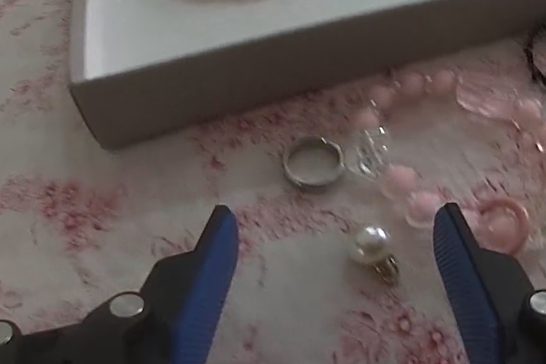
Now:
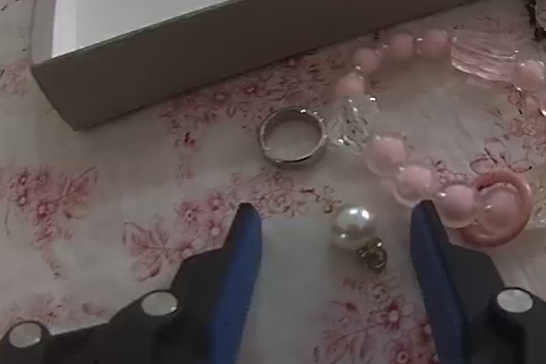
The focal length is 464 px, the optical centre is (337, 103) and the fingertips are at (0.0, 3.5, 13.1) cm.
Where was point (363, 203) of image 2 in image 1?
[378, 224]
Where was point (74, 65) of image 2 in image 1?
[108, 88]
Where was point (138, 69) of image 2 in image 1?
[171, 96]
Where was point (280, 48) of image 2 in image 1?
[298, 81]
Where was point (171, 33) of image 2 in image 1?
[199, 63]
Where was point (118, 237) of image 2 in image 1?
[147, 249]
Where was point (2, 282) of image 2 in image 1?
[28, 288]
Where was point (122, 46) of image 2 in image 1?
[154, 73]
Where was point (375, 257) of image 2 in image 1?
[388, 272]
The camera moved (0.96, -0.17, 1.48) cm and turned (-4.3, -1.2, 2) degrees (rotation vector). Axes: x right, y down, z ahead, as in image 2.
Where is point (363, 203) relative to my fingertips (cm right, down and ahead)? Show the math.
In image 1: (378, 224)
Lens distortion: small
Without the rotation = (378, 224) rotated by (4.3, 1.2, -2) degrees = (391, 186)
Disparity in x = 391 − 363 = 28 px
Pixels from centre = 391 − 337 = 54 px
Depth = (focal length × move right − pixels from centre × move ahead) / disparity = (464 × 0.96 − 54 × 1.48) / 28 = (445.44 − 79.92) / 28 = 365.52 / 28 = 13.1 cm
Right of the camera = (x − centre x) × depth / focal length = (363 − 337) × 13.1 / 464 = 0.7 cm
Down from the camera = (y − centre y) × depth / focal length = (203 − 103) × 13.1 / 464 = 2.8 cm
Offset = (right, down, depth) − fingertips = (0.7, 2.8, 13.1) − (0.0, 3.5, 13.1) = (0.7, -0.7, 0.0) cm
Is that point where the fingertips would close? yes
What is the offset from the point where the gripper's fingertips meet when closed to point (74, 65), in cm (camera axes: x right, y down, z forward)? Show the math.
In image 1: (108, 88)
Lens distortion: too large to triangulate
Depth ≈ 12.7 cm
Right of the camera ≈ -8.2 cm
Down from the camera ≈ -1.2 cm
Offset = (right, down, depth) − fingertips = (-8.2, -1.2, 12.7) − (0.0, 3.5, 13.1) = (-8.2, -4.7, -0.4) cm
Is that point where the fingertips would close? no
